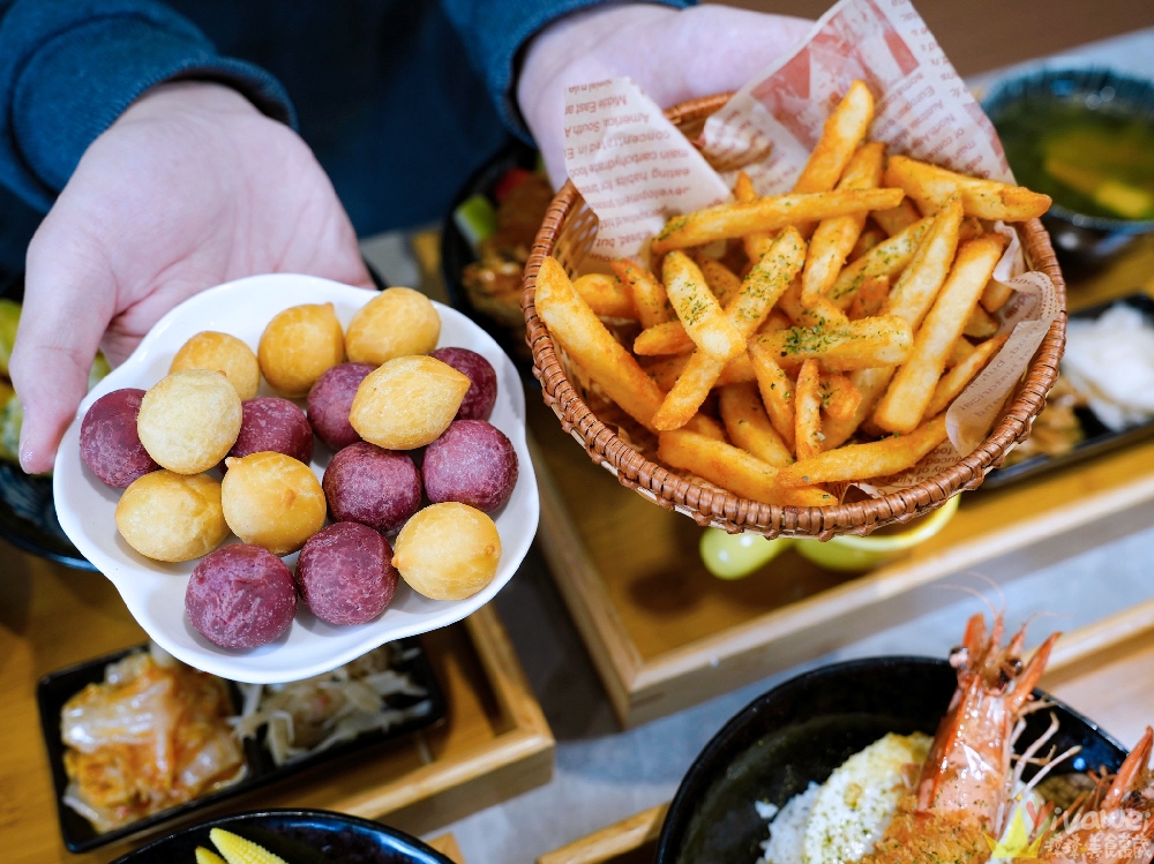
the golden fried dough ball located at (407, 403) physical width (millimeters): 31
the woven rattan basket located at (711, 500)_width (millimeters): 165
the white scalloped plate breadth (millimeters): 160
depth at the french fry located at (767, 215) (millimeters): 449
